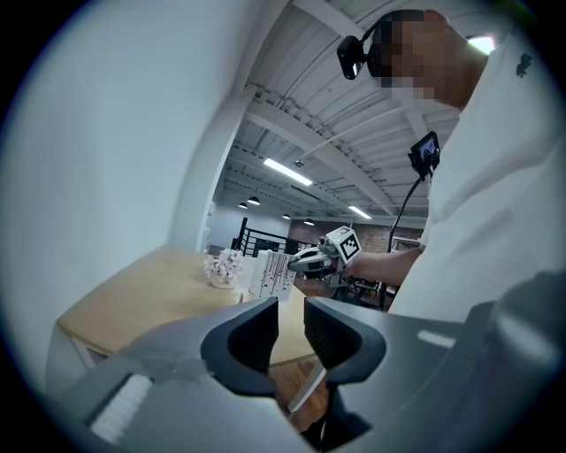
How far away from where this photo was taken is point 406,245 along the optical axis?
326.9 cm

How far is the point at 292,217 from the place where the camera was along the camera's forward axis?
4584 mm

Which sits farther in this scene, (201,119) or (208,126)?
(208,126)

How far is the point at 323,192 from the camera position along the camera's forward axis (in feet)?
12.769

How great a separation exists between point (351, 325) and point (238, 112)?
1.921 m

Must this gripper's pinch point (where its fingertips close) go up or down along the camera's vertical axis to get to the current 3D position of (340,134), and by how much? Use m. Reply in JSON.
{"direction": "up", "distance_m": 1.341}

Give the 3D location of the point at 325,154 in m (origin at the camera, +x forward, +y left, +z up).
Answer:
(2.080, -0.701, 1.272)

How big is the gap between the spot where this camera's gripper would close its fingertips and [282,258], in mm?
212

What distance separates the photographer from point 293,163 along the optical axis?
9.909ft

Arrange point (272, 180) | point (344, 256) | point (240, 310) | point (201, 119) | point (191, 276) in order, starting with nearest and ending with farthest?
point (240, 310)
point (344, 256)
point (191, 276)
point (201, 119)
point (272, 180)

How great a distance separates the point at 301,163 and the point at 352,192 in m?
2.154

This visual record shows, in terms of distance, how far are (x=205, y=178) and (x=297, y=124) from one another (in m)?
1.621

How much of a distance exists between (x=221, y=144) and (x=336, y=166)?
194.6 cm

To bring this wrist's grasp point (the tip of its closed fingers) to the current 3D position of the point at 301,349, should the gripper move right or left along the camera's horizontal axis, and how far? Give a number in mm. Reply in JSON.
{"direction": "right", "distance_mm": 41}

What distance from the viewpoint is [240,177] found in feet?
13.330

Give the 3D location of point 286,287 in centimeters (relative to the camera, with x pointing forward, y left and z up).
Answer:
(33.4, -0.5, -15.8)

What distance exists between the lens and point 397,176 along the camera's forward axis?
2.296m

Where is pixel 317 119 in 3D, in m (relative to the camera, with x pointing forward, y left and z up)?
(1.704, -0.493, 1.694)

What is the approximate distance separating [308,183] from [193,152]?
2.313 metres

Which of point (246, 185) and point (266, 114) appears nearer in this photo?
point (266, 114)

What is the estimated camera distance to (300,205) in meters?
4.452

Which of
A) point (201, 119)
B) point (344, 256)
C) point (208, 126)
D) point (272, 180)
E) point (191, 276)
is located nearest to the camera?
point (344, 256)

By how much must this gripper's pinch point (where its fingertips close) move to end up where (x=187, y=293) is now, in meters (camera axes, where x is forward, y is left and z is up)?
(0.320, 0.393, -0.206)

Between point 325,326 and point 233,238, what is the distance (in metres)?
4.432

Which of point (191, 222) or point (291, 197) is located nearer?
point (191, 222)

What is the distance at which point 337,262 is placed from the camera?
0.320m

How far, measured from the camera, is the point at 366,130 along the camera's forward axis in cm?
161.6
